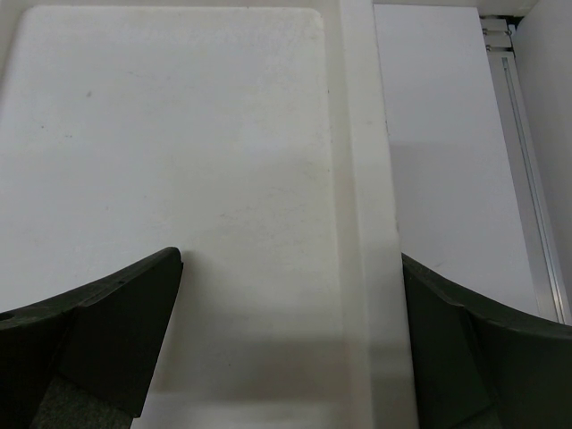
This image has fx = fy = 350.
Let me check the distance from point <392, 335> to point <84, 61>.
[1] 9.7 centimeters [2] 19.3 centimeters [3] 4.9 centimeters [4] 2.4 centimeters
[2] 19.3 centimeters
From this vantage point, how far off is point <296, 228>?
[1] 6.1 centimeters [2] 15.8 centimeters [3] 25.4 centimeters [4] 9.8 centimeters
[2] 15.8 centimeters
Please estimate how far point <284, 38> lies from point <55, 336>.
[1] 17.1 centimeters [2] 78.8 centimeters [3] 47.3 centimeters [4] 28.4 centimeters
[1] 17.1 centimeters
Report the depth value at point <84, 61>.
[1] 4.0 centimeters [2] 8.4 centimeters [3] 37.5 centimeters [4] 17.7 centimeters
[4] 17.7 centimeters
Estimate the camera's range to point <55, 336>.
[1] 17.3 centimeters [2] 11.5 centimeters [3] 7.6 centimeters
[3] 7.6 centimeters
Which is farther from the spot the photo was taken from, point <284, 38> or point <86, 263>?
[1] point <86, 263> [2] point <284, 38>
[2] point <284, 38>
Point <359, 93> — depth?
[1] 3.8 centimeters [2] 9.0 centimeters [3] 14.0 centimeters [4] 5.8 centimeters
[3] 14.0 centimeters
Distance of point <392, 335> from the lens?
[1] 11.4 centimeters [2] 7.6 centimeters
[1] 11.4 centimeters
